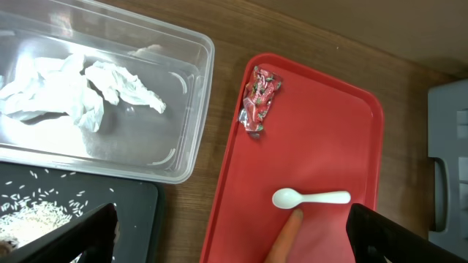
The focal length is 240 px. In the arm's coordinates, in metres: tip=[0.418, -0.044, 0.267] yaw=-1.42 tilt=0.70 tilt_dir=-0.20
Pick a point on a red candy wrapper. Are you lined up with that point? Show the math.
Red candy wrapper: at (264, 84)
Spot straight below the gripper: (183, 187)
Gap right in the picture ≈ 0.126 m
Gap up in the picture ≈ 0.171 m
Picture right, in the arm's axes = (cos(yaw), sin(yaw)) = (cos(-1.42), sin(-1.42)) = (0.150, -0.989)
Picture up, in the arm's axes = (-sin(yaw), cos(yaw)) = (0.989, 0.150)
Move = gap right × picture right + gap up × picture up = 0.126 × (0.150, -0.989) + 0.171 × (0.989, 0.150) = (0.188, -0.099) m
New position = tip + move = (0.418, -0.044) + (0.188, -0.099) = (0.606, -0.143) m
Distance to move = √(0.188² + (-0.099)²) = 0.212 m
Lined up (within 0.02 m)? 0.212 ≥ 0.02, so no
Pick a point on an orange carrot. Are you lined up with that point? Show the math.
Orange carrot: at (276, 250)
Spot straight below the gripper: (183, 187)
Gap right in the picture ≈ 0.143 m
Gap up in the picture ≈ -0.095 m
Picture right, in the arm's axes = (cos(yaw), sin(yaw)) = (cos(-1.42), sin(-1.42)) = (0.150, -0.989)
Picture up, in the arm's axes = (-sin(yaw), cos(yaw)) = (0.989, 0.150)
Move = gap right × picture right + gap up × picture up = 0.143 × (0.150, -0.989) + (-0.095) × (0.989, 0.150) = (-0.073, -0.156) m
New position = tip + move = (0.418, -0.044) + (-0.073, -0.156) = (0.345, -0.200) m
Distance to move = √((-0.073)² + (-0.156)²) = 0.172 m
Lined up (within 0.02 m)? 0.172 ≥ 0.02, so no
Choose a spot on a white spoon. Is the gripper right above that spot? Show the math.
White spoon: at (288, 198)
Spot straight below the gripper: (183, 187)
Gap right in the picture ≈ 0.168 m
Gap up in the picture ≈ -0.017 m
Picture right, in the arm's axes = (cos(yaw), sin(yaw)) = (cos(-1.42), sin(-1.42)) = (0.150, -0.989)
Picture up, in the arm's axes = (-sin(yaw), cos(yaw)) = (0.989, 0.150)
Move = gap right × picture right + gap up × picture up = 0.168 × (0.150, -0.989) + (-0.017) × (0.989, 0.150) = (0.008, -0.169) m
New position = tip + move = (0.418, -0.044) + (0.008, -0.169) = (0.426, -0.213) m
Distance to move = √(0.008² + (-0.169)²) = 0.169 m
Lined up (within 0.02 m)? 0.169 ≥ 0.02, so no
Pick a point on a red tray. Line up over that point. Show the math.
Red tray: at (314, 154)
Spot straight below the gripper: (183, 187)
Gap right in the picture ≈ 0.231 m
Gap up in the picture ≈ 0.058 m
Picture right, in the arm's axes = (cos(yaw), sin(yaw)) = (cos(-1.42), sin(-1.42)) = (0.150, -0.989)
Picture up, in the arm's axes = (-sin(yaw), cos(yaw)) = (0.989, 0.150)
Move = gap right × picture right + gap up × picture up = 0.231 × (0.150, -0.989) + 0.058 × (0.989, 0.150) = (0.092, -0.220) m
New position = tip + move = (0.418, -0.044) + (0.092, -0.220) = (0.510, -0.264) m
Distance to move = √(0.092² + (-0.220)²) = 0.238 m
Lined up to begin with (within 0.02 m)? 0.238 ≥ 0.02, so no
